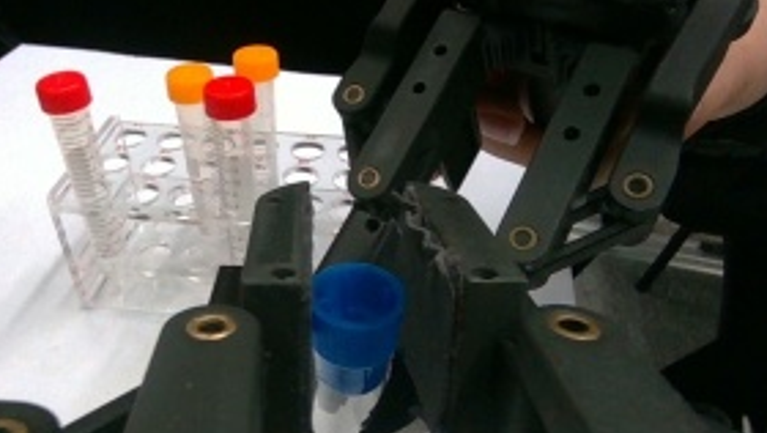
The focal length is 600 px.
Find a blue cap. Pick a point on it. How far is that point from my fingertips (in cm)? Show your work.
Where the fingertips would meet: at (351, 254), depth ≈ 11.4 cm
Blue cap: at (360, 294), depth ≈ 9.3 cm
Forward = object depth - fingertip depth = 9.3 - 11.4 = -2.1 cm
Right of the fingertips ≈ 0.0 cm
Down from the fingertips ≈ 0.5 cm
Total distance = √(forward² + right² + down²) = √((-2.1)² + 0.0² + 0.5²) = 2.2 cm
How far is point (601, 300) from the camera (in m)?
1.142
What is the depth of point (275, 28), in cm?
107.8
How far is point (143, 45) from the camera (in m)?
1.241
